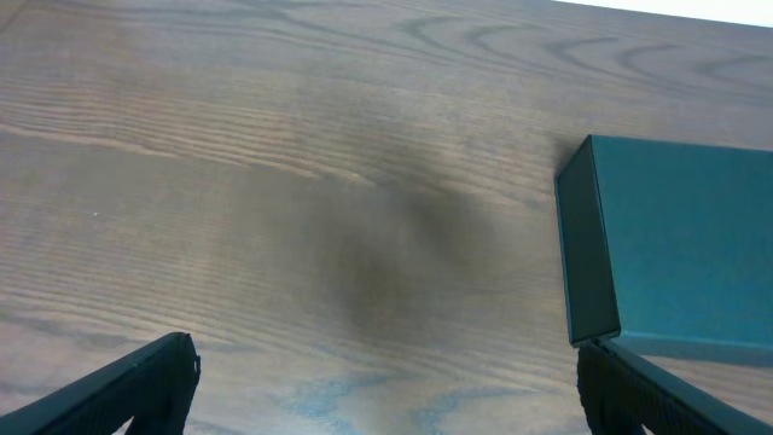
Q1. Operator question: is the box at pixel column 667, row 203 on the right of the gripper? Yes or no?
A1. yes

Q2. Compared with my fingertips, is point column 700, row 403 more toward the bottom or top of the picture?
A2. Bottom.

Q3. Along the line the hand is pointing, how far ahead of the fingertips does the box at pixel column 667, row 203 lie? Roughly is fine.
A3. Roughly 9 inches.

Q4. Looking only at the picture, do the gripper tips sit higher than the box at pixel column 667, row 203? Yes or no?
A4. No.

